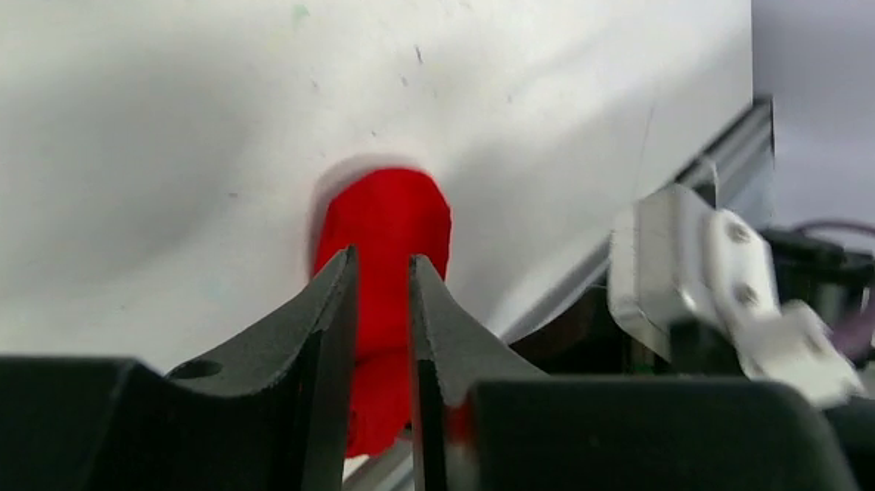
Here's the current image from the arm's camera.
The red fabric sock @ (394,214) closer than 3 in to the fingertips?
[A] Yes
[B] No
[B] No
